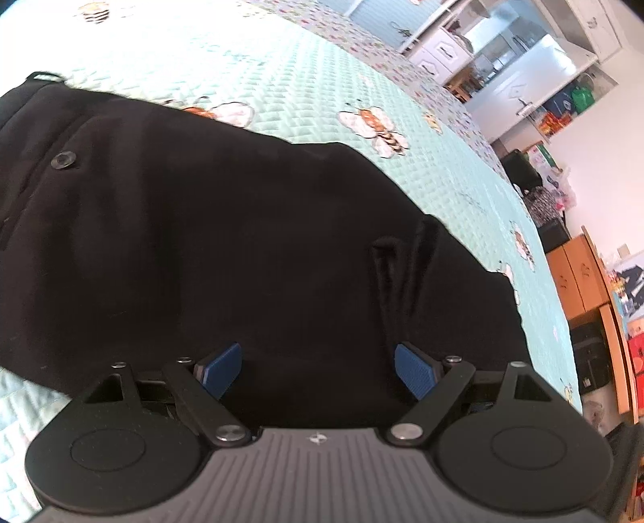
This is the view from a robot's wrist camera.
<question>Relative to the camera, is the spot at (x=241, y=297) nearer than the spot at (x=148, y=254)? True or false?</question>
<answer>False</answer>
<question>Relative to the camera, is the spot at (x=211, y=179) nearer than the spot at (x=67, y=323)? True or false?</question>
<answer>False</answer>
<question>Relative to the camera, is the spot at (x=334, y=137) nearer than the spot at (x=124, y=263)? True or false?</question>
<answer>False</answer>
